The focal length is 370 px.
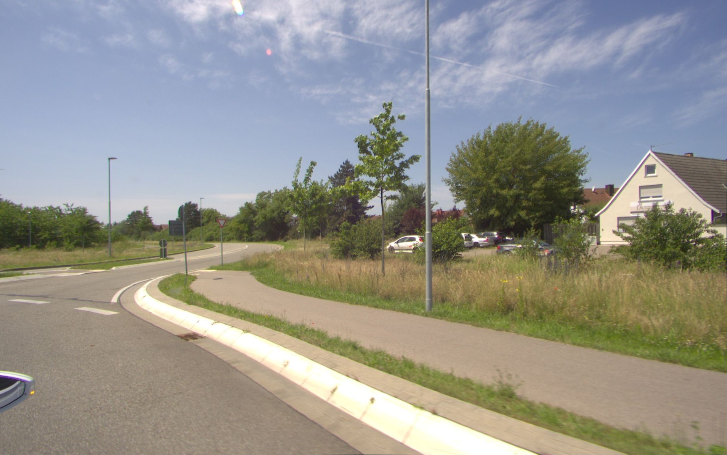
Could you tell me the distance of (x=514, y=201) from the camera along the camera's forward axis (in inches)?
1618

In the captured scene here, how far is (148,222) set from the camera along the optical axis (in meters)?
47.7

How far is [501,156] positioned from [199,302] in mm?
36329

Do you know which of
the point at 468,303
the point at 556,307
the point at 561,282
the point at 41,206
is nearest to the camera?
the point at 556,307

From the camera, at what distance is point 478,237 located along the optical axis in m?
36.8

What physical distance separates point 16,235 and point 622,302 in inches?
2930

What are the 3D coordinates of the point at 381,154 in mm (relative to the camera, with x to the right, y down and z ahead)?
(561, -2542, 12259)

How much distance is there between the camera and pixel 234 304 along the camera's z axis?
871 cm

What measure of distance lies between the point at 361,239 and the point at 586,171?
3094cm

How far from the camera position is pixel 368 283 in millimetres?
10633

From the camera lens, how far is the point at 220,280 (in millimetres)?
14870

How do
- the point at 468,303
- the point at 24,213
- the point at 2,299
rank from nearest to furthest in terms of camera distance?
1. the point at 468,303
2. the point at 2,299
3. the point at 24,213

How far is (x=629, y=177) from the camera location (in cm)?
3419

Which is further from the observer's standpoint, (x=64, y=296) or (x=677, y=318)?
(x=64, y=296)

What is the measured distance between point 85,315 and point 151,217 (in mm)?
46104

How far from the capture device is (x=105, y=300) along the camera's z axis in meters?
9.63

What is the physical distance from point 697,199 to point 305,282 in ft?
115

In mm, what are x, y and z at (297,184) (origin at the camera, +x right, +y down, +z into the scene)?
(-5022, -3622, 27923)

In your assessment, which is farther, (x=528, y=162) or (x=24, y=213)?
(x=24, y=213)

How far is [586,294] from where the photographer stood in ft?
22.2

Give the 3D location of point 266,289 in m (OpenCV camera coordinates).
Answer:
(-3.16, 1.70, 12.07)

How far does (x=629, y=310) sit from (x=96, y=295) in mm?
12781

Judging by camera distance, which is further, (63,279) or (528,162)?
(528,162)
